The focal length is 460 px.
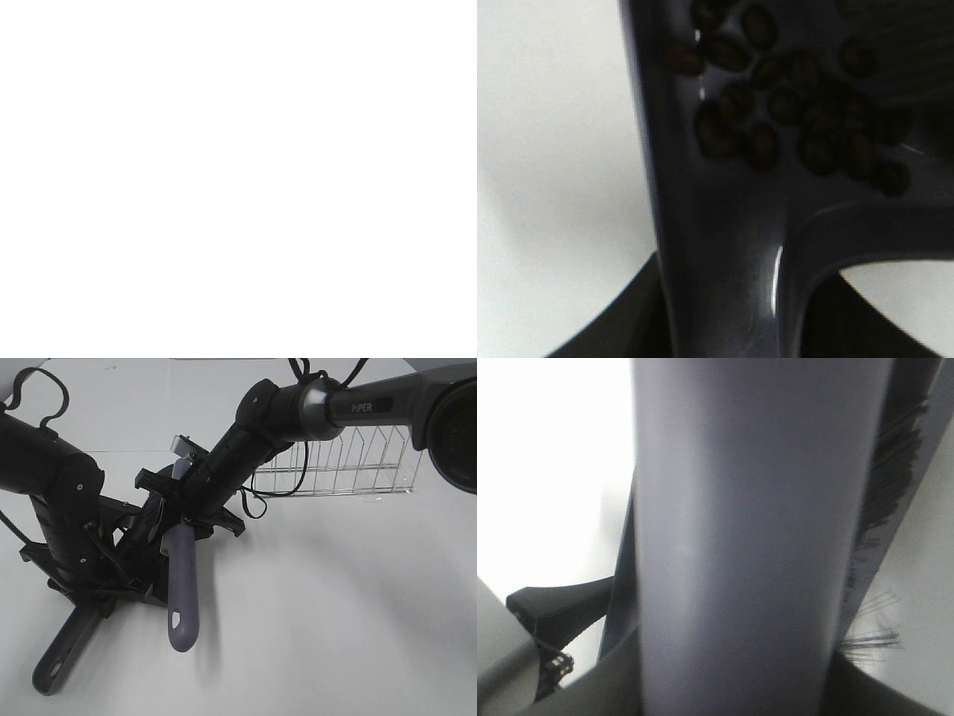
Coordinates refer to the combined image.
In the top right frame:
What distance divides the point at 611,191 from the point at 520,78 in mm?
38

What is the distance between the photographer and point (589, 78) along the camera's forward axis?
118 mm

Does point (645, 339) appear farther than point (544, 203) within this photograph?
No

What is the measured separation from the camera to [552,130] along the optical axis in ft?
0.413

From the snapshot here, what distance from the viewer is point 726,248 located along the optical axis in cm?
12.2

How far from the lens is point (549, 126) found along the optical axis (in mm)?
126

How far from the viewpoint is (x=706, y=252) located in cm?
12.2

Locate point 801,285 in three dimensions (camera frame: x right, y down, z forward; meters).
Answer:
(0.020, 0.025, 0.109)

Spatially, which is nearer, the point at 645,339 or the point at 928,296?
the point at 645,339

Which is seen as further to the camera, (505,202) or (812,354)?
(505,202)

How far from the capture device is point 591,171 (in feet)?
0.417

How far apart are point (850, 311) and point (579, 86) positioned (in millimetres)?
84

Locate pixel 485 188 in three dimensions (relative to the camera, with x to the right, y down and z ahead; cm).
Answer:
(-6.7, 0.3, 13.7)

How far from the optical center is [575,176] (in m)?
0.129

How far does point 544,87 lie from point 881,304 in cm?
10.9

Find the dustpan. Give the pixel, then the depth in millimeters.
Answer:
(718, 267), 123 millimeters

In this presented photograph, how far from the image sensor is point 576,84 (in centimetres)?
11.9
